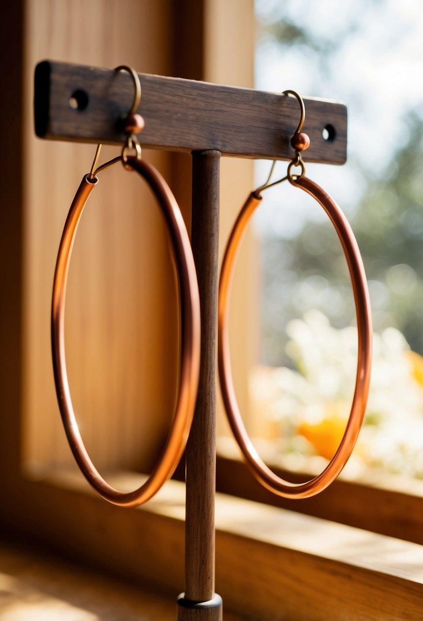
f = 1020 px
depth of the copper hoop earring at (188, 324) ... 151 mm
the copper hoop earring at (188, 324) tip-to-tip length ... 65 mm
